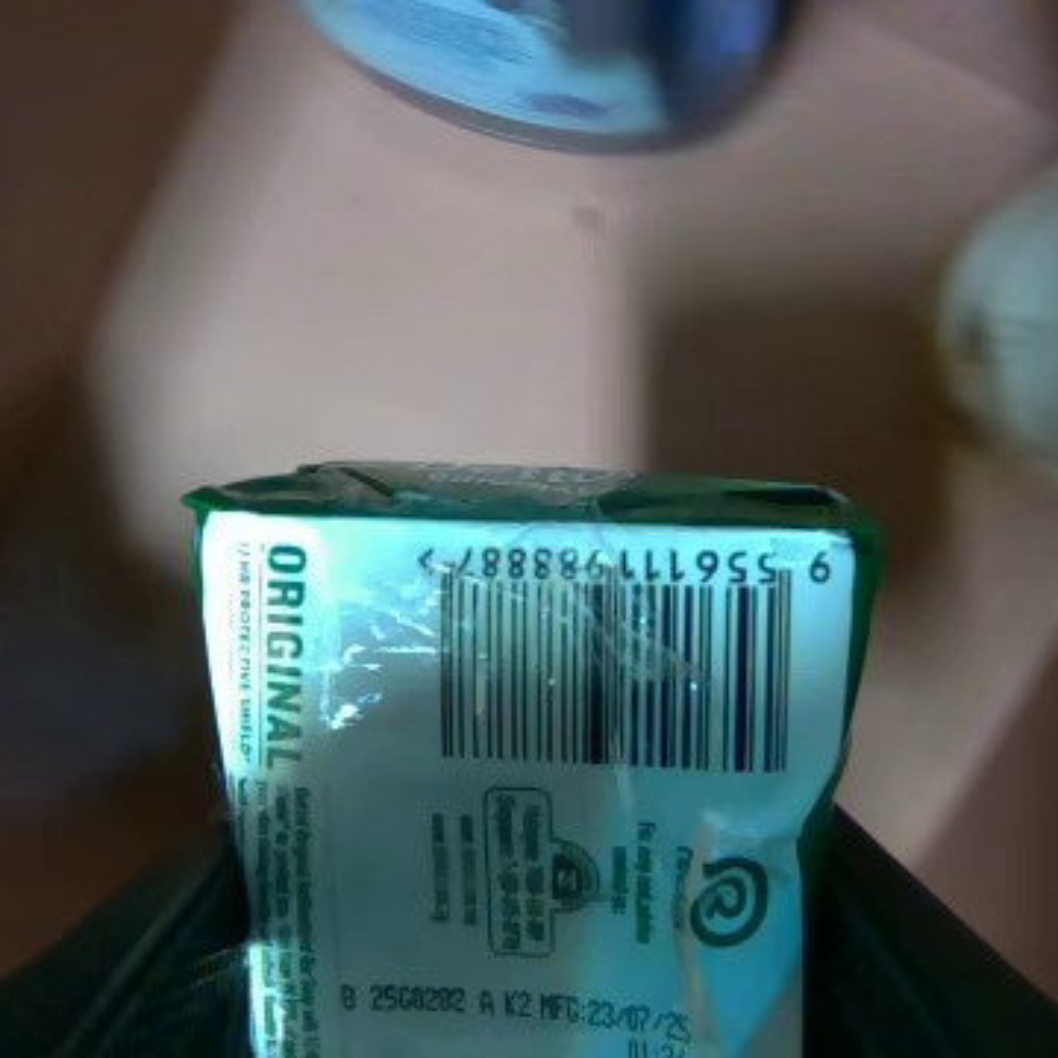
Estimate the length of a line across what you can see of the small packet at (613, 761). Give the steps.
Actual span ≈ 4.7 cm
Endpoints: (224, 761), (841, 761)
Span in the image = 841 - 224 = 617 px
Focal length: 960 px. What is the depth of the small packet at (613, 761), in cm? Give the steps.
Depth = focal length · actual span / span in the image = 960 · 4.7 / 617 = 7.3 cm
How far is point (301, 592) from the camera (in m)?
0.072
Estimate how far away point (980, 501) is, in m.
0.170
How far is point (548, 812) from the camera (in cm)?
7.2
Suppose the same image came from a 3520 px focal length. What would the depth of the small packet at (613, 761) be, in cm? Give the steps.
Depth = focal length · actual span / span in the image = 3520 · 4.7 / 617 = 26.8 cm
